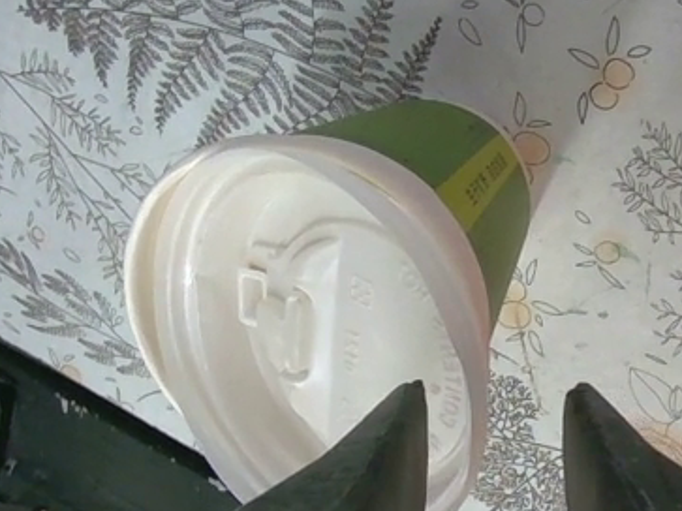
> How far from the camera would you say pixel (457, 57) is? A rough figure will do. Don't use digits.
twenty-six centimetres
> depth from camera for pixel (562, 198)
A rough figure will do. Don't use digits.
twenty-six centimetres
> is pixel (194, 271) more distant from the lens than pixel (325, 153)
yes
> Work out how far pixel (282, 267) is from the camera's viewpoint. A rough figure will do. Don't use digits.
eighteen centimetres
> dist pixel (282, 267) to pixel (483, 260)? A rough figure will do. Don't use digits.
five centimetres
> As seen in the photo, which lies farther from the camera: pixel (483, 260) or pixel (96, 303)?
pixel (96, 303)
